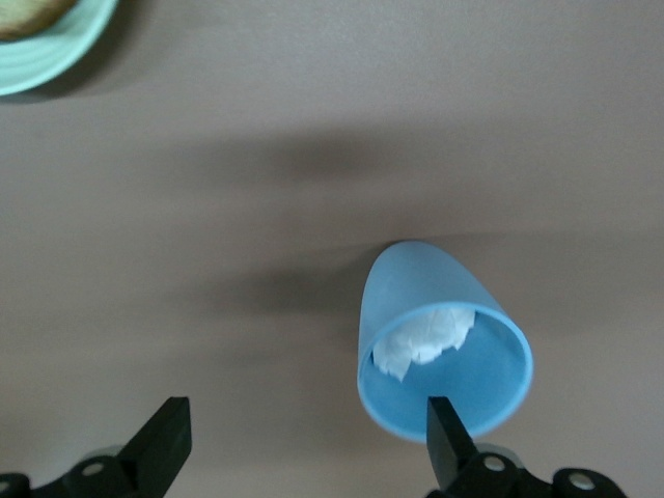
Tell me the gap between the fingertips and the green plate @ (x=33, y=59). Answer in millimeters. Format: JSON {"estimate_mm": 228}
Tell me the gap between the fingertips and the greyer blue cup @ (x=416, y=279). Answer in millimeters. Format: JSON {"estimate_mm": 81}
